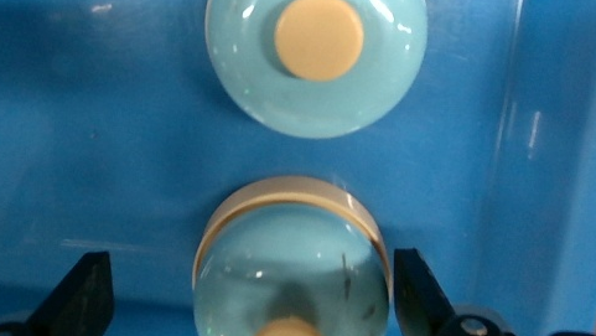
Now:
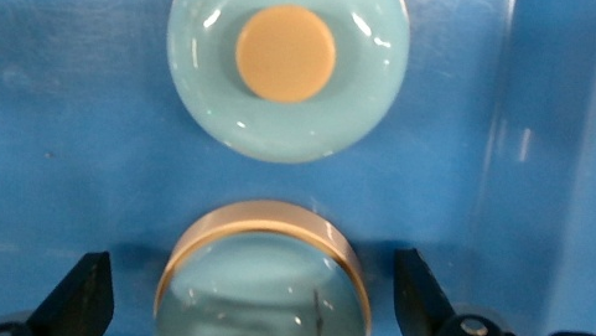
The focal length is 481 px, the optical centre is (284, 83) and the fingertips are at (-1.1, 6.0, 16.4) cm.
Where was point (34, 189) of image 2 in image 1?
[78, 167]
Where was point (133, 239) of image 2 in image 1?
[171, 214]
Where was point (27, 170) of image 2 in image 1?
[72, 150]
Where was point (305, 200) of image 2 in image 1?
[329, 174]
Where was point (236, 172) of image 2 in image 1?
[265, 150]
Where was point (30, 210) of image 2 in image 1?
[74, 187]
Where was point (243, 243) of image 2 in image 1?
[274, 213]
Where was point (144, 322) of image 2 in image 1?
[180, 292]
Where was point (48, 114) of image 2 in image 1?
[92, 98]
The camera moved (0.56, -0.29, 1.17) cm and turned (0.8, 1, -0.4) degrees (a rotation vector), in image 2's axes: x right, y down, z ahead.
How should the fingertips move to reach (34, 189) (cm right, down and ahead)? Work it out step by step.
Match in image 1: (78, 167)
Lens distortion: small
Corrected for the turn = (78, 167) rotated by (-0.8, -1, 0.4) degrees = (67, 173)
Shift in x = 67 - 34 = 33 px
Pixels from centre = 67 - 284 = -217 px
Depth = (focal length × move right - pixels from centre × move ahead) / shift = (481 × 0.56 - (-217) × 1.17) / 33 = (269.36 - (-253.89)) / 33 = 523.25 / 33 = 15.9 cm
Right of the camera = (x - centre x) × depth / focal length = (34 - 284) × 15.9 / 481 = -8.3 cm
Down from the camera = (y - centre y) × depth / focal length = (189 - 83) × 15.9 / 481 = 3.5 cm
From the fingertips = (right, down, depth) - fingertips = (-8.3, 3.5, 15.9) - (-1.1, 6.0, 16.4) = (-7.2, -2.5, -0.5) cm
Between the fingers? no
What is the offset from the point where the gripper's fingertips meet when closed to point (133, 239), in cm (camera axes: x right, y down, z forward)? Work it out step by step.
Match in image 1: (171, 214)
Lens distortion: small
Corrected for the turn = (171, 214) rotated by (-0.8, -1, 0.4) degrees = (161, 221)
Shift in x = 161 - 133 = 28 px
Pixels from centre = 161 - 284 = -123 px
Depth = (focal length × move right - pixels from centre × move ahead) / shift = (481 × 0.56 - (-123) × 1.17) / 28 = (269.36 - (-143.91)) / 28 = 413.27 / 28 = 14.8 cm
Right of the camera = (x - centre x) × depth / focal length = (133 - 284) × 14.8 / 481 = -4.6 cm
Down from the camera = (y - centre y) × depth / focal length = (239 - 83) × 14.8 / 481 = 4.8 cm
From the fingertips = (right, down, depth) - fingertips = (-4.6, 4.8, 14.8) - (-1.1, 6.0, 16.4) = (-3.5, -1.2, -1.6) cm
Between the fingers? maybe
